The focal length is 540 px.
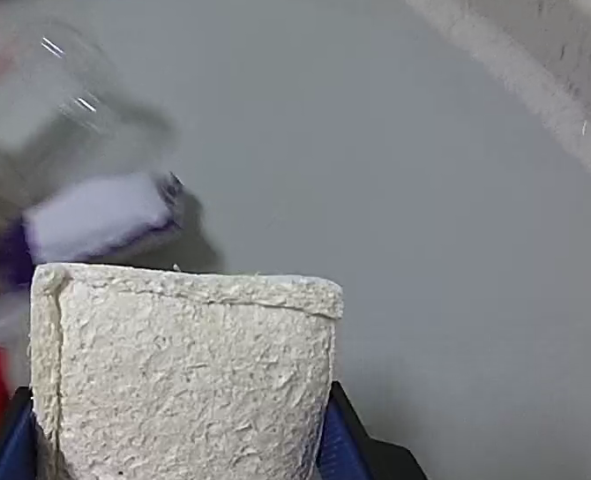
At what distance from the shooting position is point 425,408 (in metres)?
0.201

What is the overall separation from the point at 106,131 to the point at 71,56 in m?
0.068

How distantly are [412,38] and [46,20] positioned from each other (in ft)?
0.757

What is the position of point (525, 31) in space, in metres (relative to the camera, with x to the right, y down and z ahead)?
(0.151, -0.130, 0.306)

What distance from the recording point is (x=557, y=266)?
0.242 m

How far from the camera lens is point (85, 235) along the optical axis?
180mm

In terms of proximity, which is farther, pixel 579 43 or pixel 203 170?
pixel 579 43

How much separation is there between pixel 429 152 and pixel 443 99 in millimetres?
43

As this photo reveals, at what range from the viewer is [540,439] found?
0.650ft

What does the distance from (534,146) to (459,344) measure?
0.132 meters

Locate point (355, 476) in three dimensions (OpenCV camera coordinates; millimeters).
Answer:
(12, 41, 90)

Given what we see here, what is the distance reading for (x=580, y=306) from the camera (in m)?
0.232

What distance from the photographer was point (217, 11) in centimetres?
31.4

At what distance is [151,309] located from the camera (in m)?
0.101

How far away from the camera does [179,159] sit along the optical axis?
0.250m

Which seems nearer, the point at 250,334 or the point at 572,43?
the point at 250,334

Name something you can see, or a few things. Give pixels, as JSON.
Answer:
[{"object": "clear jar", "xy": [32, 105]}]

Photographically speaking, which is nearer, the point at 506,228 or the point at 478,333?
the point at 478,333
